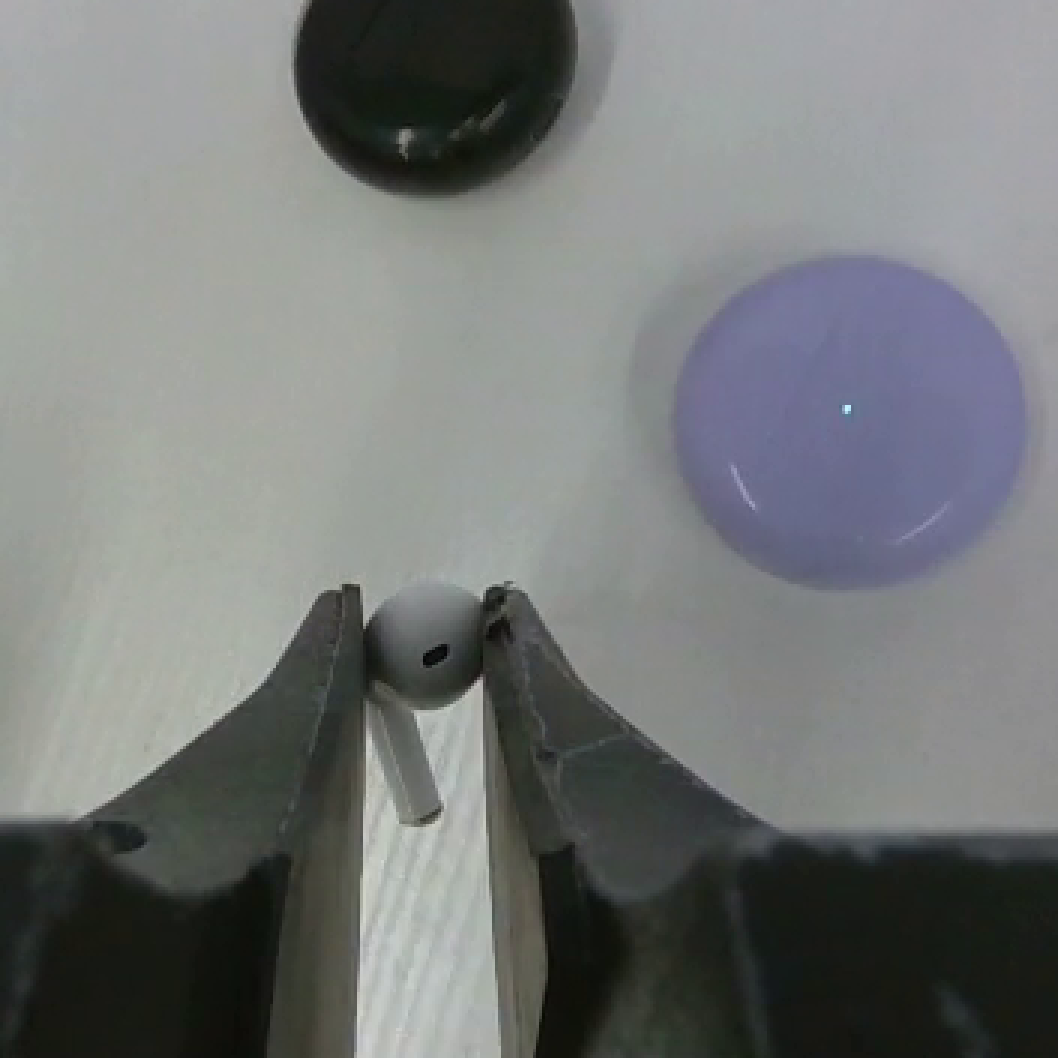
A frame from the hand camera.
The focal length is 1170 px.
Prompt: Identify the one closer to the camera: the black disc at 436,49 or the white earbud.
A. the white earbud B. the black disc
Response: A.

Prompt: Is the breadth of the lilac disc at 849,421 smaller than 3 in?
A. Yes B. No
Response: A.

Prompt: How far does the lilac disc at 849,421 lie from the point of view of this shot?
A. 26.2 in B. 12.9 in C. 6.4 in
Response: C.

